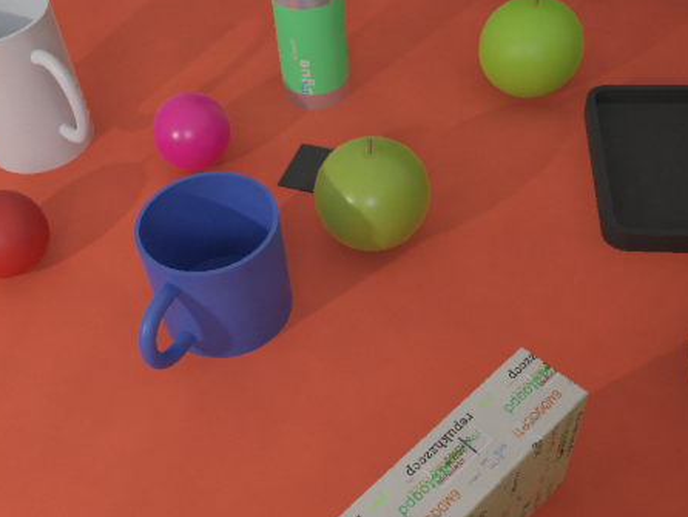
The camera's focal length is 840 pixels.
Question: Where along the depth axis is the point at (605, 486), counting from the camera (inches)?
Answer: 17.2

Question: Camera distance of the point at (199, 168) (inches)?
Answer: 23.8

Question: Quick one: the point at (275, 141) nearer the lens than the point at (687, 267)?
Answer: nope

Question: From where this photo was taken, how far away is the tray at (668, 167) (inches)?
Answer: 23.2

